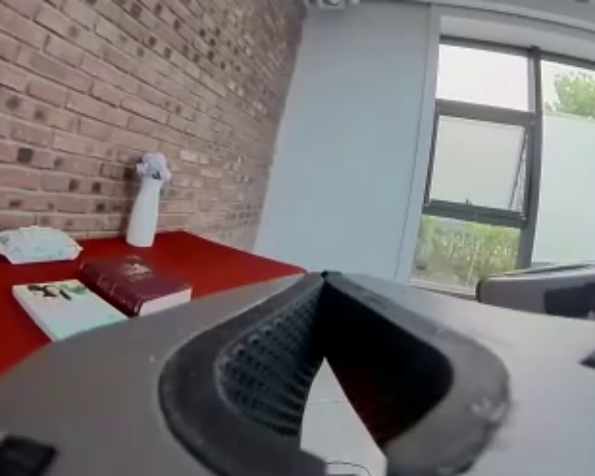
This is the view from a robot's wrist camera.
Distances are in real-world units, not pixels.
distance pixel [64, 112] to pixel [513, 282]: 98.0 cm.
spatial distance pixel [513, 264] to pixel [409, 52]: 197.9 cm.
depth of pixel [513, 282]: 17.4 cm.
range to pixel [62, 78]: 58.4 cm.
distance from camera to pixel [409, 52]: 178.2 cm.
